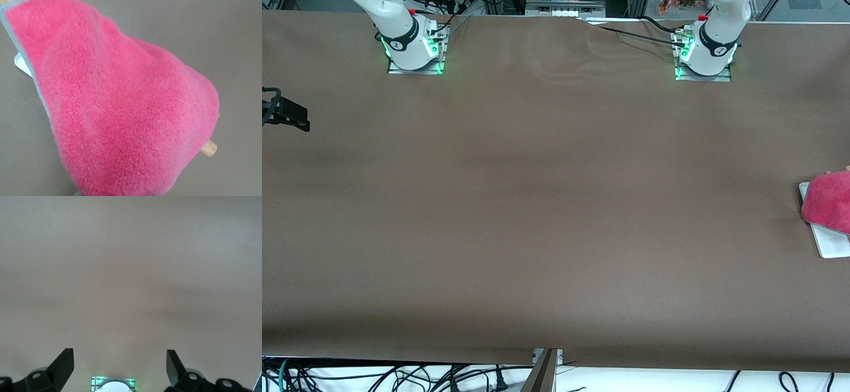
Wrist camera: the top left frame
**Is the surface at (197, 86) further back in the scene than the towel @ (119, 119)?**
Yes

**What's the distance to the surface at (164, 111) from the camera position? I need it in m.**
Close to 0.137 m.

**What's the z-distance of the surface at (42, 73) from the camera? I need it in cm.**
About 13.9 cm.

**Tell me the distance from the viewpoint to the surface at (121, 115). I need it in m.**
It's roughly 0.134 m from the lens.

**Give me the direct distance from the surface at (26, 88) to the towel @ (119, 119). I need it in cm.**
About 21.8 cm, straight-line.

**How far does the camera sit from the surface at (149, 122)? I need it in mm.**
I'd say 133 mm.

